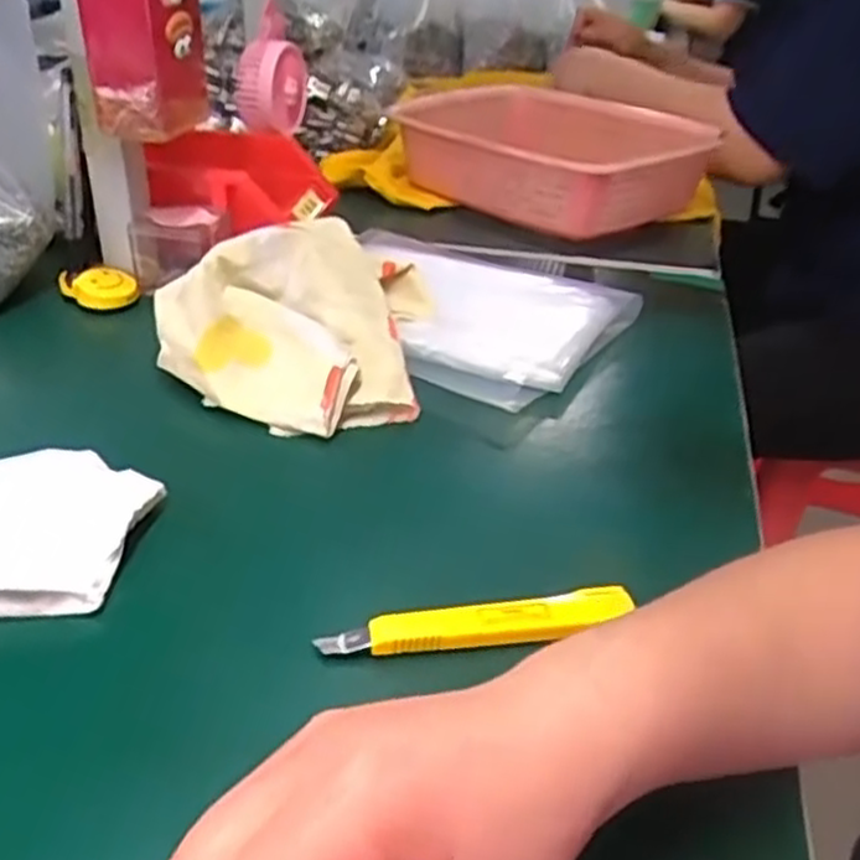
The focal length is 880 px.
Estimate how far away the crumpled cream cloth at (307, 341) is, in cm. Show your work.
Edges: (153, 311), (428, 311)
Real size across the line of sight ≈ 17.3 cm
Size in the image = 428 − 153 = 275 px
Distance from the camera = focal length × real size ÷ size in the image = 880 × 17.3 ÷ 275 = 55.4 cm
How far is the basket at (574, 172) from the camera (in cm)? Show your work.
Edges: (393, 111), (704, 176)
Real size across the line of sight ≈ 30.4 cm
Size in the image = √((704 − 393)² + (176 − 111)²) = 318 px
Distance from the camera = focal length × real size ÷ size in the image = 880 × 30.4 ÷ 318 = 84.1 cm
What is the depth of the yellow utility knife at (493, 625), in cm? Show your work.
Edges: (315, 648), (634, 605)
Real size across the line of sight ≈ 13.6 cm
Size in the image = √((634 − 315)² + (648 − 605)²) = 322 px
Distance from the camera = focal length × real size ÷ size in the image = 880 × 13.6 ÷ 322 = 37.2 cm
